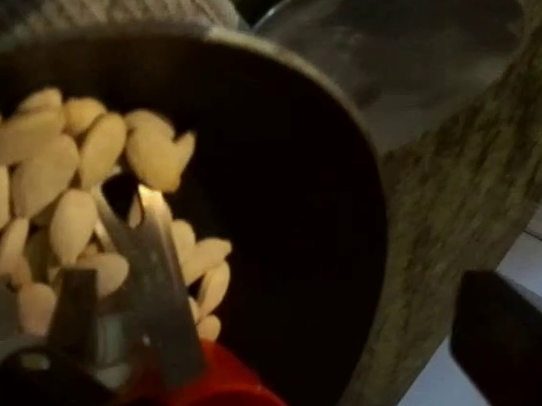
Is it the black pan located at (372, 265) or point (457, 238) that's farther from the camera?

Point (457, 238).

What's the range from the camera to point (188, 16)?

183 mm.

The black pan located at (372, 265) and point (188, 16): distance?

88 mm.

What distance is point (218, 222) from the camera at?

213 mm.

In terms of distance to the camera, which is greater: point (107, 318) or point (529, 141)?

Point (529, 141).

